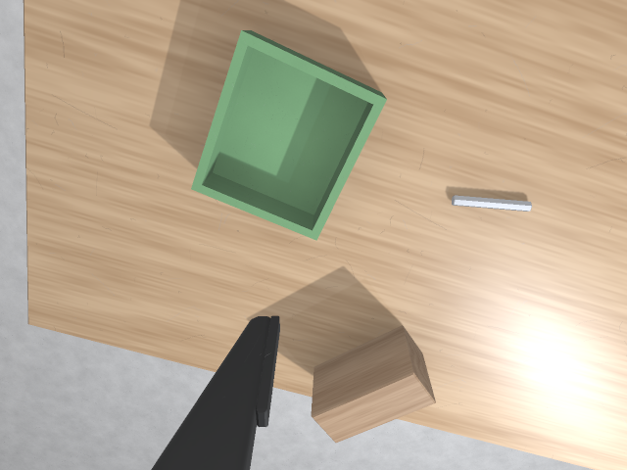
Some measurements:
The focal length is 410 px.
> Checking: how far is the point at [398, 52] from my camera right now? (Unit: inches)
about 10.0 inches
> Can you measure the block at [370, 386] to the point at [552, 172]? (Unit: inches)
about 7.8 inches
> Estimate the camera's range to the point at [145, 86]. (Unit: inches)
about 10.6 inches
